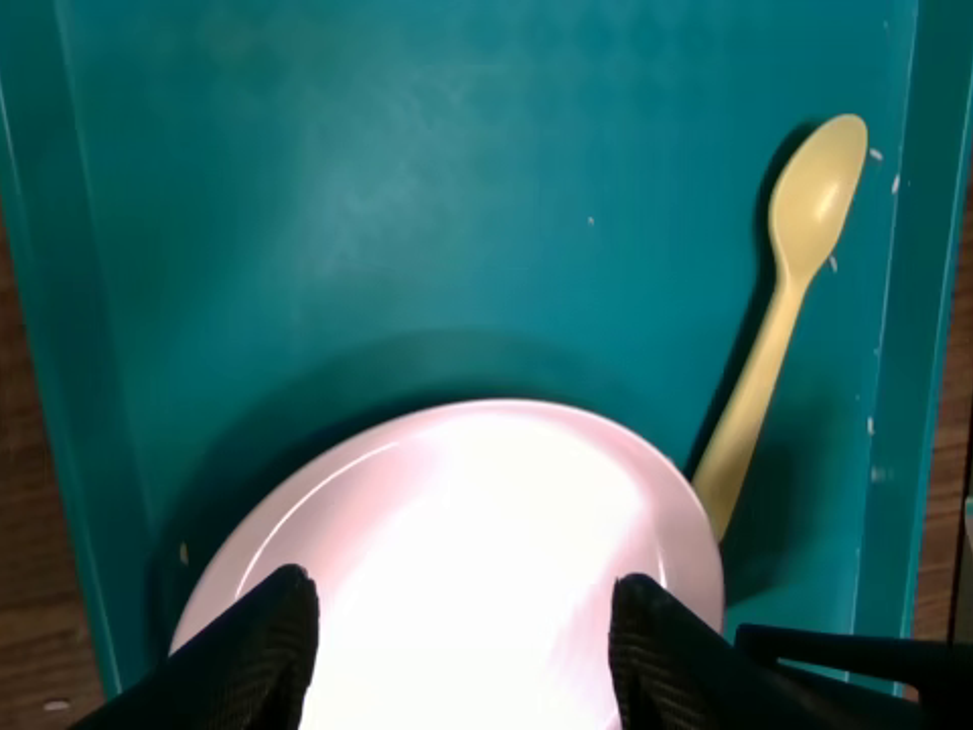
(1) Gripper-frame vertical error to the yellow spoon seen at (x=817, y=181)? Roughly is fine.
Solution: up 3 centimeters
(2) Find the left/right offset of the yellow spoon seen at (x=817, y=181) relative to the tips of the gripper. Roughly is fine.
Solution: right 12 centimeters
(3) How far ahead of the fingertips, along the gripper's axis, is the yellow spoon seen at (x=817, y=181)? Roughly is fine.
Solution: 15 centimeters
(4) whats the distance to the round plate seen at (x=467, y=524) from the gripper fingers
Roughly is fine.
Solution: 13 centimeters
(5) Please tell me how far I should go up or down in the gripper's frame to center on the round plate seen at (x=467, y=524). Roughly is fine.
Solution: down 7 centimeters
